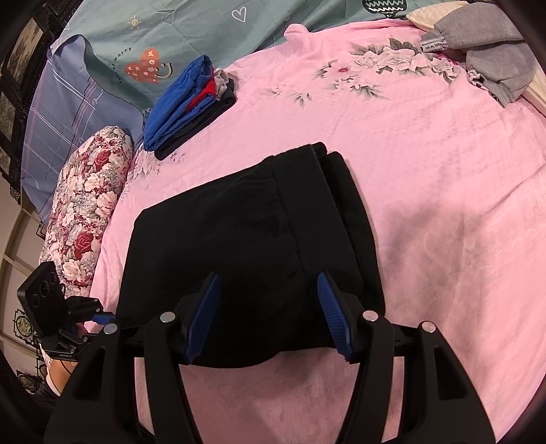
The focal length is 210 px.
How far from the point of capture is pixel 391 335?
6.1cm

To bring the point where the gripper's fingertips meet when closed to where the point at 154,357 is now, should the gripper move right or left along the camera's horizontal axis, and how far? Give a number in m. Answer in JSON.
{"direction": "left", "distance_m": 0.040}

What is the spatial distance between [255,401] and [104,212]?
0.604 meters

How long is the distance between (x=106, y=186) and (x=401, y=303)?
70.1 centimetres

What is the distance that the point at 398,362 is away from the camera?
0.292 feet

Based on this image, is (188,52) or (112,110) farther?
(112,110)

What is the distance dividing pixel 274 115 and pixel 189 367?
35.0cm

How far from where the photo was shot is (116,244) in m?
0.394

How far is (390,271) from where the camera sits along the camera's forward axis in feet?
0.425

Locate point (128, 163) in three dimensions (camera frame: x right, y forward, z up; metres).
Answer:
(-0.481, 0.572, 0.200)

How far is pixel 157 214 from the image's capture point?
0.238 m

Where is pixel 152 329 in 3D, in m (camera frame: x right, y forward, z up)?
(-0.046, 0.065, -0.041)

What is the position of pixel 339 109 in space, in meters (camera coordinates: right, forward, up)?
(0.093, 0.243, 0.153)

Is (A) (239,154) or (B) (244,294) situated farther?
(A) (239,154)

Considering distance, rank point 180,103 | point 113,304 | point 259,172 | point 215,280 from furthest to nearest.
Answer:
point 180,103, point 113,304, point 259,172, point 215,280

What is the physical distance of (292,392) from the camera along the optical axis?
0.355ft

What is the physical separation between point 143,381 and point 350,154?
0.348 meters

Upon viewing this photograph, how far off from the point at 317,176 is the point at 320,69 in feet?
0.994

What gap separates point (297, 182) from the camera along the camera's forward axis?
15.6cm

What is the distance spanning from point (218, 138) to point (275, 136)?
12.9cm

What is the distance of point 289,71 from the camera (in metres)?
0.338

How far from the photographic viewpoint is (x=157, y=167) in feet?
1.414

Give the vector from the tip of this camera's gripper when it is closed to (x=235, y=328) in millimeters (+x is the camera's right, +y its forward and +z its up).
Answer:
(-25, 1, -37)

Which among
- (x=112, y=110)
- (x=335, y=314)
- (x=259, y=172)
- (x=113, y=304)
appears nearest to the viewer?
(x=335, y=314)

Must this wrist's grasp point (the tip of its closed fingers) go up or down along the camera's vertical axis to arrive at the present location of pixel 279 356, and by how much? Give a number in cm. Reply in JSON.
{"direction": "down", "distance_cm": 6.0}

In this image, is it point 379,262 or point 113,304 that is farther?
point 113,304

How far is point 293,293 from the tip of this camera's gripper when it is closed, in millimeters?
16
